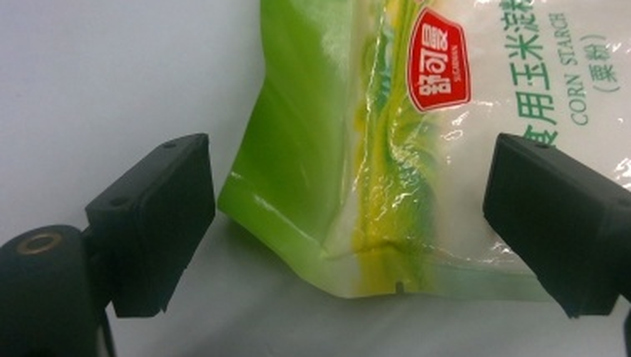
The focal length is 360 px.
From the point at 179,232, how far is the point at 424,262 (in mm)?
62

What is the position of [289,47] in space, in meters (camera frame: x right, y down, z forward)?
(-0.008, -0.040, 0.110)

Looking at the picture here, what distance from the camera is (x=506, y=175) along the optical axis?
8.4cm

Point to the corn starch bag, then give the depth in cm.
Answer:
(408, 139), 10.0 cm

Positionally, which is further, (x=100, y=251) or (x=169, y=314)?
(x=169, y=314)

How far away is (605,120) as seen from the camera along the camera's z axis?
99mm

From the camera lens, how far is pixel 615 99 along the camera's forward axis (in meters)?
0.101

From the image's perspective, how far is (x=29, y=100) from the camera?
112 millimetres

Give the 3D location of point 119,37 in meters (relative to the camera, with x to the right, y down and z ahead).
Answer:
(-0.065, -0.047, 0.122)

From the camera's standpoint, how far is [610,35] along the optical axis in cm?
11.0

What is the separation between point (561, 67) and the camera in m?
0.107

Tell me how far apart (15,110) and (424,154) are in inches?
4.79

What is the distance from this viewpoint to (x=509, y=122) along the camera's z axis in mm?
100

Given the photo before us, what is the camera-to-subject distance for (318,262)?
9.5 cm

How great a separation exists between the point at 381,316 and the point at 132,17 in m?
0.127

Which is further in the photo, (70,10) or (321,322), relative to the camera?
(70,10)

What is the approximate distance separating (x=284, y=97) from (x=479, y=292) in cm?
7.7

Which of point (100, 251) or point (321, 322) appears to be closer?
point (100, 251)
